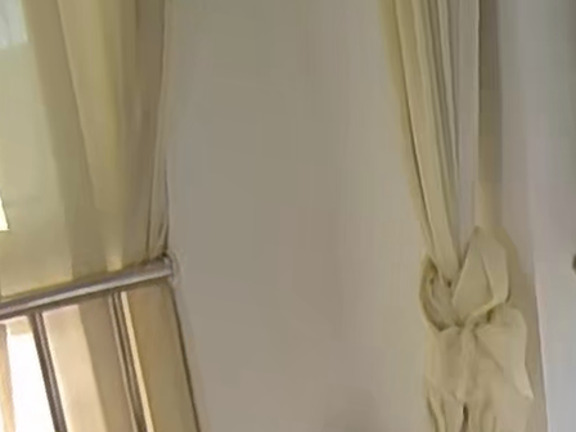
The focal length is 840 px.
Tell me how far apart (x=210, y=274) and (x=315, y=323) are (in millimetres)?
198

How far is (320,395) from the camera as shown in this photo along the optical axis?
4.579ft

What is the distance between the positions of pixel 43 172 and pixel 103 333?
0.26 meters

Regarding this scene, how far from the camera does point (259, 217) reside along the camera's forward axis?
1341 millimetres

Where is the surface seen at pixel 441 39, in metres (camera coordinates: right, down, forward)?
(0.175, -0.201, 0.949)

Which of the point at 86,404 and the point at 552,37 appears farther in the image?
the point at 86,404

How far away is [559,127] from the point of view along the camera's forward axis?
988mm

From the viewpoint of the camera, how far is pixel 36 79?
1.19 m

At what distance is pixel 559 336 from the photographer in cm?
102.8

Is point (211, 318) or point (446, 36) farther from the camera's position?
point (211, 318)

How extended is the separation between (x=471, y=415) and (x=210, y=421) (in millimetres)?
493

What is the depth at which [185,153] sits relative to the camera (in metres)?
1.28

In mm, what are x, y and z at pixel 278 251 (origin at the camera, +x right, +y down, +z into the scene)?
(-15, 58, 1359)

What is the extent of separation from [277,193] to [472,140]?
0.43 m

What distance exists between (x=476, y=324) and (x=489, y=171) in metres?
0.19

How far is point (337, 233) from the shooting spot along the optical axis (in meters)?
1.37

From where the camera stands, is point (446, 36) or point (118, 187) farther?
point (118, 187)

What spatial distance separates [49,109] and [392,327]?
2.077ft

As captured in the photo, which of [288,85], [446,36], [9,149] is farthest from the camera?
[288,85]

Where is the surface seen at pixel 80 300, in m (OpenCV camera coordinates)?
(-0.310, 0.127, 1.266)

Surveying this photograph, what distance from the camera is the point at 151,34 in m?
1.23

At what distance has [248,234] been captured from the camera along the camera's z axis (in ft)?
4.40

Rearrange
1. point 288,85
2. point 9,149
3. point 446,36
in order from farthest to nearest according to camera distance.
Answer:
point 288,85, point 9,149, point 446,36
